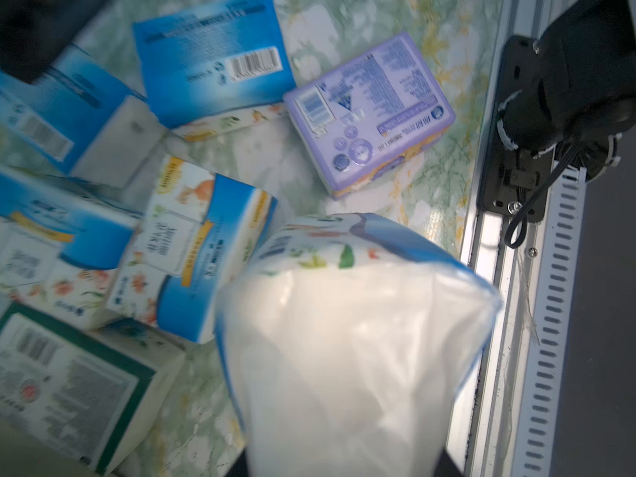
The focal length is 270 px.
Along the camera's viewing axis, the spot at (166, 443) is 0.30 m out.
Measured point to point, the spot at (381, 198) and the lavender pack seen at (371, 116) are 0.09 m apart.
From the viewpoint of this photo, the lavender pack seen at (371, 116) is 0.23 m away.
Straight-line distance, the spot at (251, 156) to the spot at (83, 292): 0.18 m.
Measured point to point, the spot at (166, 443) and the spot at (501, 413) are 0.35 m apart.
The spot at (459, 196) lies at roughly 0.28 m from the camera.
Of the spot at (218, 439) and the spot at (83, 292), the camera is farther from the spot at (218, 439).
